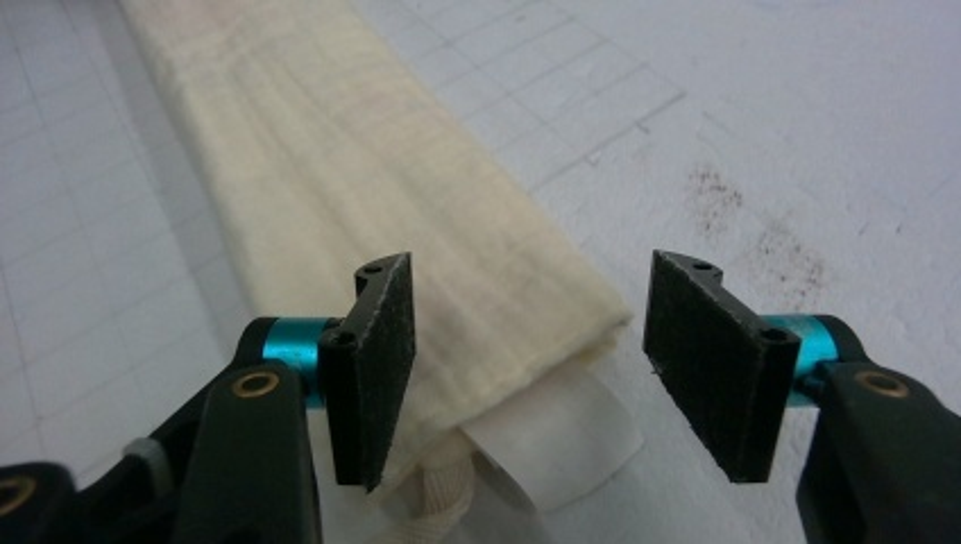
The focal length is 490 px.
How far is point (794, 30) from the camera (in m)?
0.185
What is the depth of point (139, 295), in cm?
14.0
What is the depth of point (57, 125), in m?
0.181
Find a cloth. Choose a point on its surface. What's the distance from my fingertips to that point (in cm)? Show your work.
Where the fingertips would meet: pixel (518, 300), depth ≈ 11.2 cm
Cloth: pixel (386, 155), depth ≈ 14.0 cm
Forward = object depth - fingertip depth = 14.0 - 11.2 = 2.8 cm
Right of the fingertips ≈ -3.5 cm
Down from the fingertips ≈ -4.0 cm
Total distance = √(forward² + right² + down²) = √(2.8² + (-3.5)² + (-4.0)²) = 6.0 cm
